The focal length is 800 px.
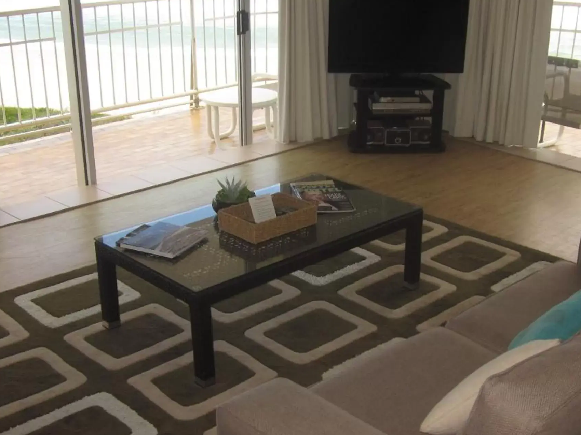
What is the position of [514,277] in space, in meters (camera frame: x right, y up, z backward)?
(1.13, -0.30, -3.99)

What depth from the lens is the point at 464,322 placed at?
274 cm

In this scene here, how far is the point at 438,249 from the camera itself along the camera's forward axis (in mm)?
4319

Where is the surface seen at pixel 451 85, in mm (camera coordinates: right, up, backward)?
(1270, 1041, -6332)

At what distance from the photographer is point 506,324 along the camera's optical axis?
2.67m

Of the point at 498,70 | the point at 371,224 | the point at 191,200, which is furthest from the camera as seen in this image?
the point at 498,70

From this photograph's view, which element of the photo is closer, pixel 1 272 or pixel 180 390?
pixel 180 390

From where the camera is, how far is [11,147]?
6320 millimetres

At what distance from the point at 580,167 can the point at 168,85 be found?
3.64 meters

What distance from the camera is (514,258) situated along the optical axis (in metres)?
4.21

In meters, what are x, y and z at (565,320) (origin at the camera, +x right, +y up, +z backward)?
(0.74, -0.28, -2.12)

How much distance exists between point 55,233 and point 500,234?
2.52m

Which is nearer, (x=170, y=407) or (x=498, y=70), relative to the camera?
(x=170, y=407)

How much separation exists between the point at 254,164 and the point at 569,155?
92.3 inches

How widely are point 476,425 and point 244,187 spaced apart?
223cm

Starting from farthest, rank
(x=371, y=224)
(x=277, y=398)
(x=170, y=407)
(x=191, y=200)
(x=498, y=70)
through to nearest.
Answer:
(x=498, y=70), (x=191, y=200), (x=371, y=224), (x=170, y=407), (x=277, y=398)

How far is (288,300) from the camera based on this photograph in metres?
3.79

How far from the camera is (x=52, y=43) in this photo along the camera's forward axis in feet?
21.0

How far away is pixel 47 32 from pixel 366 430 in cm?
522

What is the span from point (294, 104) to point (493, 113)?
1.52 meters

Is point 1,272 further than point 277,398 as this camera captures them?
Yes

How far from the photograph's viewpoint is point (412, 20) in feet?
19.3

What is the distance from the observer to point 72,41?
4.94 meters
